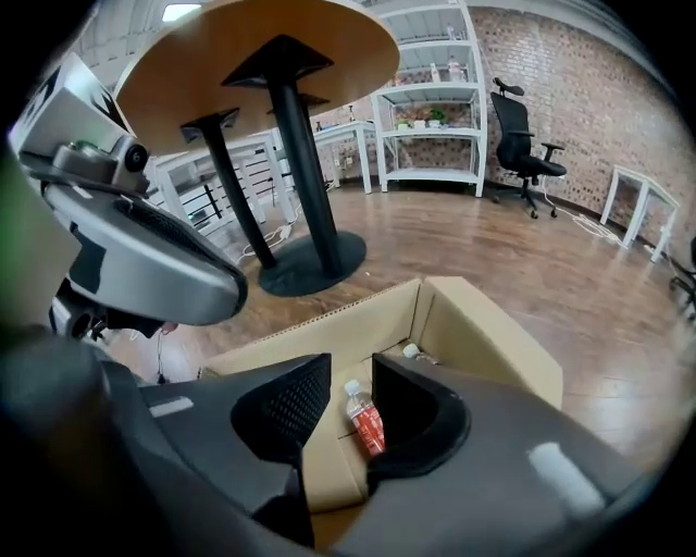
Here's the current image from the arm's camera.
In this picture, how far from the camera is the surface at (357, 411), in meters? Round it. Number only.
0.25

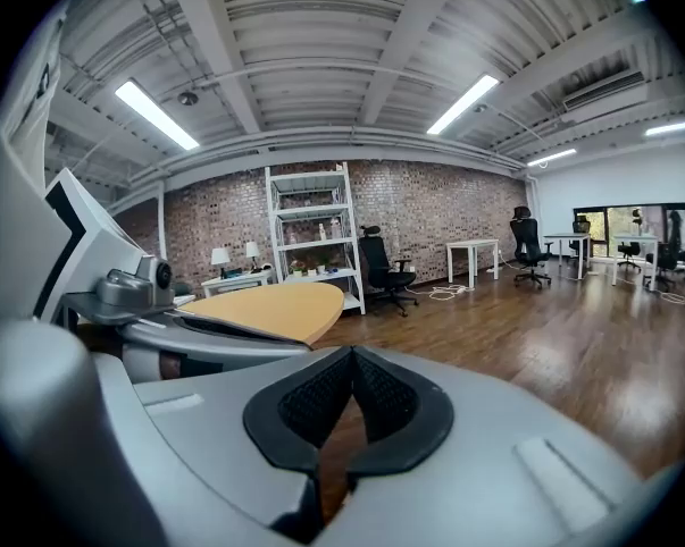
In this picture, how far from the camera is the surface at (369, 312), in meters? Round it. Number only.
2.26

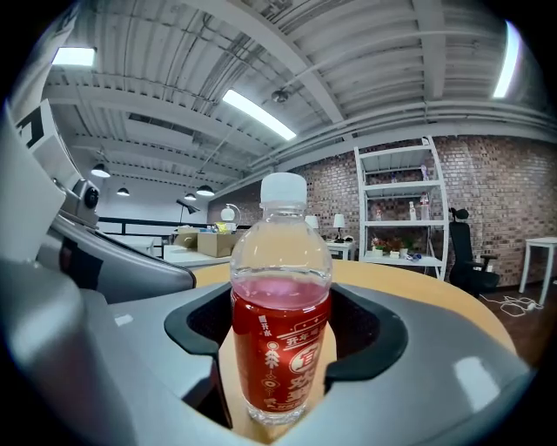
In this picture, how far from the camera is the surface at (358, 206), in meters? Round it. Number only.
2.01

